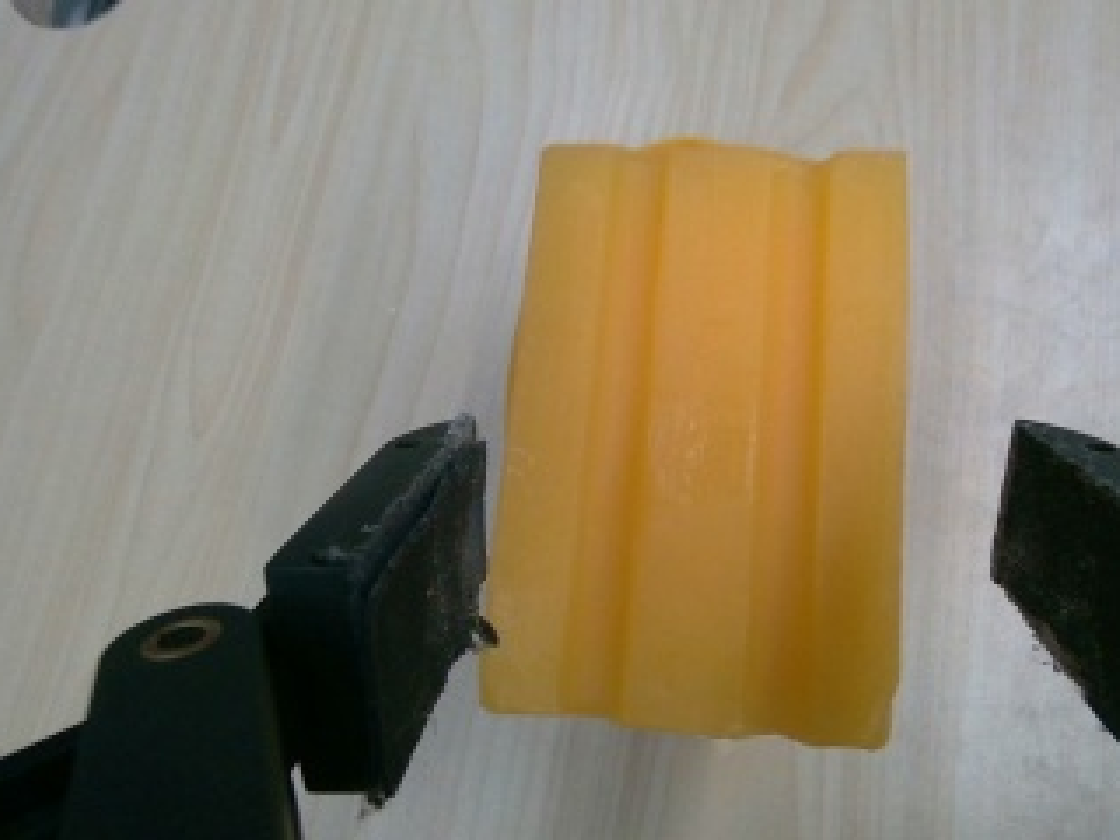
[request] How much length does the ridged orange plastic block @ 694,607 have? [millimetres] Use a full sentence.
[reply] Tip to tip, the ridged orange plastic block @ 694,607 measures about 106 mm.
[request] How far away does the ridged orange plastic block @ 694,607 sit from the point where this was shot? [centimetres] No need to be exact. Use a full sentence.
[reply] The ridged orange plastic block @ 694,607 lies at roughly 13 cm from the camera.
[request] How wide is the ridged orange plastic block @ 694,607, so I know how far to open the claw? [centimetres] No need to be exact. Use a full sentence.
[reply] For the ridged orange plastic block @ 694,607, the width is 7 cm.
